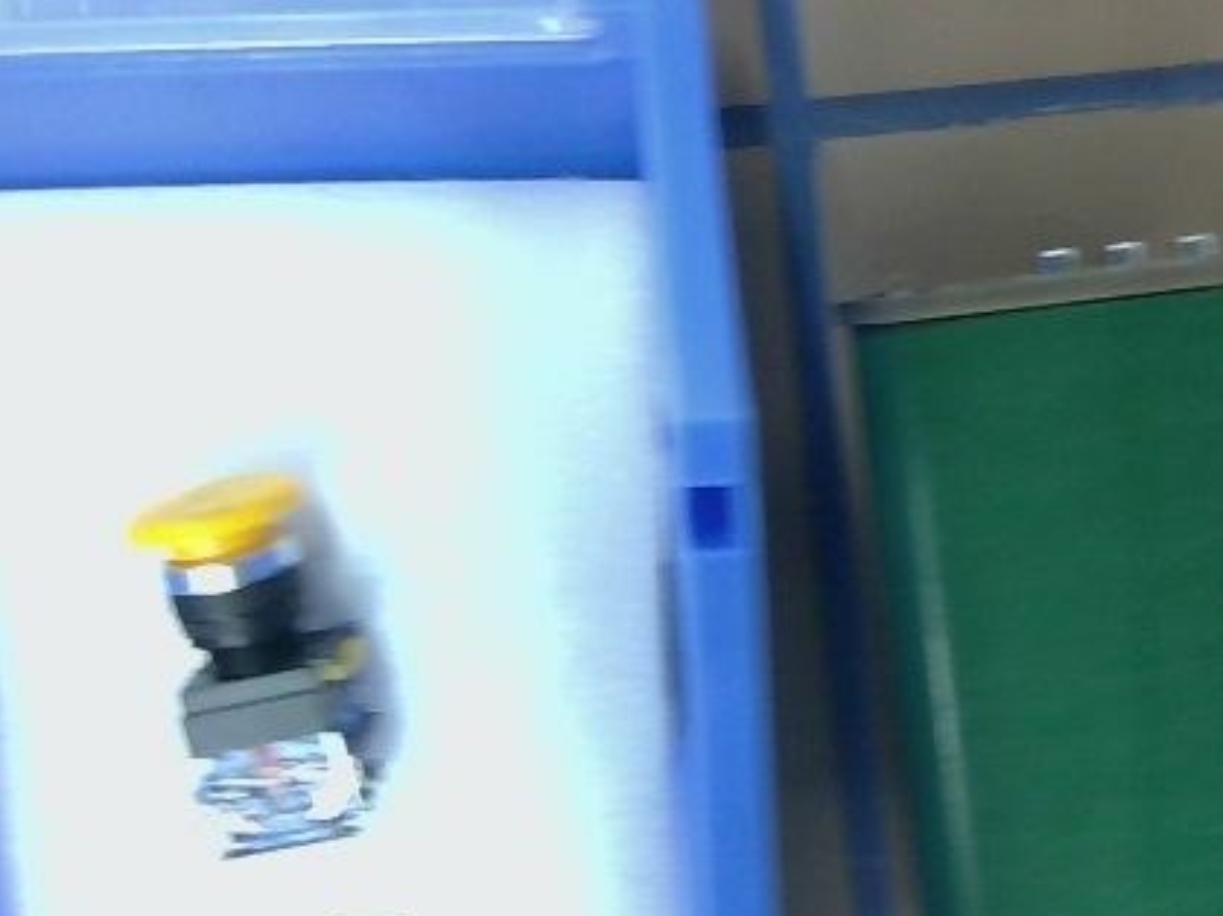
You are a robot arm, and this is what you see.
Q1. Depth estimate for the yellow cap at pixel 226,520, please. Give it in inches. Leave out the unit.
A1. 11.1

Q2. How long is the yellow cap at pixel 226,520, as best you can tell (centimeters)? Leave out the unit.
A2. 3.7

